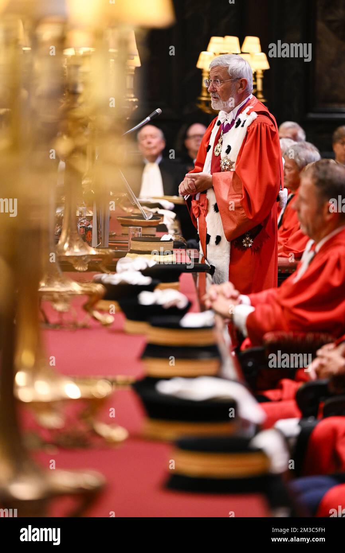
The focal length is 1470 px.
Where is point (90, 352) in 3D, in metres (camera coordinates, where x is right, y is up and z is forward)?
(-0.22, -0.21, 3.98)

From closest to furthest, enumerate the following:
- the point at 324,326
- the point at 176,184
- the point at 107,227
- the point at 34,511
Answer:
the point at 34,511 → the point at 324,326 → the point at 107,227 → the point at 176,184

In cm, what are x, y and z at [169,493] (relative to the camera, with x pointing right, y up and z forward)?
(-1, -34, 231)

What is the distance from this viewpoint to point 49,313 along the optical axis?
482 centimetres

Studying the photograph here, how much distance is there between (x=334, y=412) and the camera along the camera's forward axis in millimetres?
4344

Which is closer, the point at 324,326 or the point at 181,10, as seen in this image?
the point at 324,326

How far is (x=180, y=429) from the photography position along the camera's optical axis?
8.85 ft

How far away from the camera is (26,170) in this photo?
221 cm

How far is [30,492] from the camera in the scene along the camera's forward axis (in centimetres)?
222

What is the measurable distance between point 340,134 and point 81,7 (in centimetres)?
1387

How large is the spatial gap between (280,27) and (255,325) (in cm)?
1428

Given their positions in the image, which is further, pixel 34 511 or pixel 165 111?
pixel 165 111

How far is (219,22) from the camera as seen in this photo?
1941 cm

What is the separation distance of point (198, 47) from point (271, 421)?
607 inches

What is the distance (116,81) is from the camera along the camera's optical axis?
3264 mm

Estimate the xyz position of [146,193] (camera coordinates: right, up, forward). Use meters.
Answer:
(-0.30, 0.96, 17.05)

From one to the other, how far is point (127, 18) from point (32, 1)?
440mm

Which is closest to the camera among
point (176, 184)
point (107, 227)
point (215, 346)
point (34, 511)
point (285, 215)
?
point (34, 511)

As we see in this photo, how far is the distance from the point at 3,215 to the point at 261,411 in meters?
0.86

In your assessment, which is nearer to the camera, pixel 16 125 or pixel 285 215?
pixel 16 125

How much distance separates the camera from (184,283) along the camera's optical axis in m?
6.43

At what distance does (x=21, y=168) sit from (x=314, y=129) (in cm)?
1767

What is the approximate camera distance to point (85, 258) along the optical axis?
5586mm
